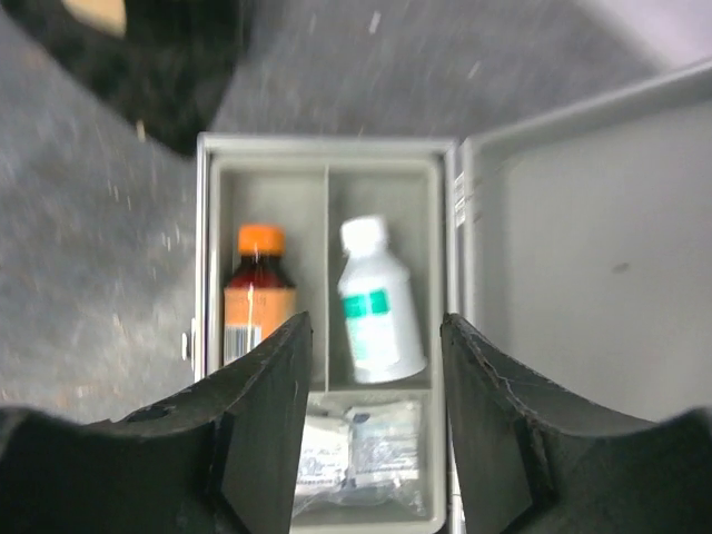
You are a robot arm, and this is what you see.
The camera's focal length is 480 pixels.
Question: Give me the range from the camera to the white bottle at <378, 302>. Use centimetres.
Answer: I'd estimate 26.6 cm.

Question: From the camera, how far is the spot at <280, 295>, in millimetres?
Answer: About 290 mm.

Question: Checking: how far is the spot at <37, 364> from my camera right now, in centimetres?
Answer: Approximately 40.0 cm.

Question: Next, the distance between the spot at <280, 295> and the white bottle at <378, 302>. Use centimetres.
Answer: roughly 6.3 cm

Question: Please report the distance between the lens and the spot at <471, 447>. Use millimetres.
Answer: Approximately 99 mm.

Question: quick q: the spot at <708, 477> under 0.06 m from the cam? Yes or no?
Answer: yes

